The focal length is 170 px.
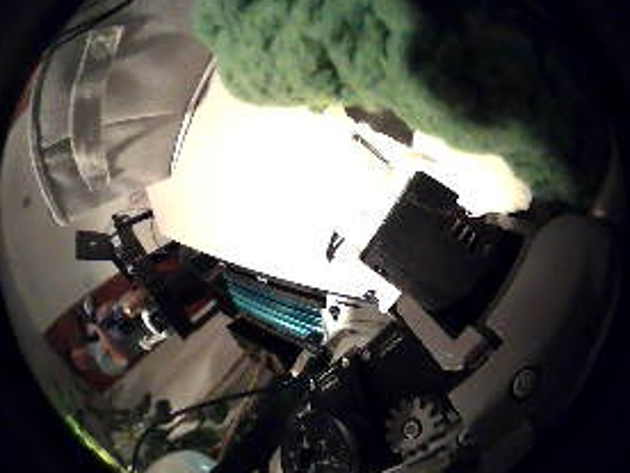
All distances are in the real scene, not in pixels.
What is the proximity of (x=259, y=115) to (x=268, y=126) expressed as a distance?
0.45 inches

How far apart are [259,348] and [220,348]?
45.32 inches

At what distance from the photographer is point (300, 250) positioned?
0.433 feet

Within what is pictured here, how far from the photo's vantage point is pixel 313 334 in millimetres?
273

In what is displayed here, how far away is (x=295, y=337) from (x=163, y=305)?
2.118 feet

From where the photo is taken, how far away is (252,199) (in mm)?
129

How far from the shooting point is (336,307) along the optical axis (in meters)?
0.20

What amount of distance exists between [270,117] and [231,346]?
8.143 feet

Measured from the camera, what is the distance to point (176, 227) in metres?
0.23

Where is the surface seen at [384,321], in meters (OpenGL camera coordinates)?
(0.076, -0.093, -0.171)

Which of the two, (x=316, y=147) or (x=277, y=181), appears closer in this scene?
(x=316, y=147)

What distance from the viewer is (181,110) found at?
10.1 cm

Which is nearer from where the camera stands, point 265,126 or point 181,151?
point 265,126

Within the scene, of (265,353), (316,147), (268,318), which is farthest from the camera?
(265,353)

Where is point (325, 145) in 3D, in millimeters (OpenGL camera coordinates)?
(6, 50, -87)

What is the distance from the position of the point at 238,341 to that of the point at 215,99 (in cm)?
169.2

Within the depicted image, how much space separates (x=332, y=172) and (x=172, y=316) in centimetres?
93.1

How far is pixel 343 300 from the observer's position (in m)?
0.19

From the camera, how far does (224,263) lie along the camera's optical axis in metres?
0.30

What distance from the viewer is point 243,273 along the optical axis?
11.50 inches

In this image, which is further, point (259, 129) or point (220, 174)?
point (220, 174)

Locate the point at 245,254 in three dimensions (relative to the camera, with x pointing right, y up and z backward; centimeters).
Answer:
(-7.1, -2.0, -16.9)

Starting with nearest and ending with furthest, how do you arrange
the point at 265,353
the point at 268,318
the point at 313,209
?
the point at 313,209, the point at 268,318, the point at 265,353
